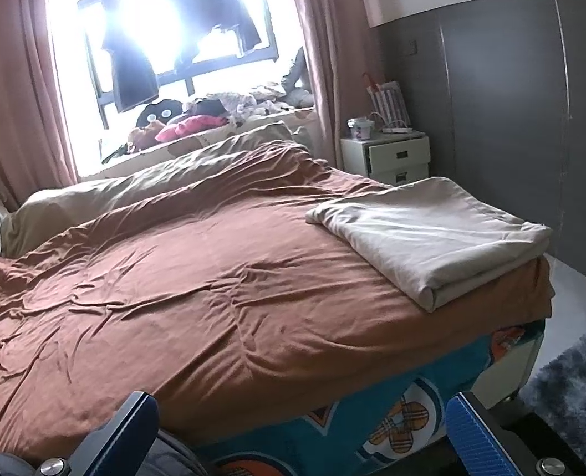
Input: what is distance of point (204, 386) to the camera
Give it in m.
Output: 0.371m
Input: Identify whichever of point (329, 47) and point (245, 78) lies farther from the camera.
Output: Point (245, 78)
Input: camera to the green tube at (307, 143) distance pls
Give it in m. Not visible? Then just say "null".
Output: null
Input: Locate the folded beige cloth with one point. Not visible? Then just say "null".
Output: (434, 244)
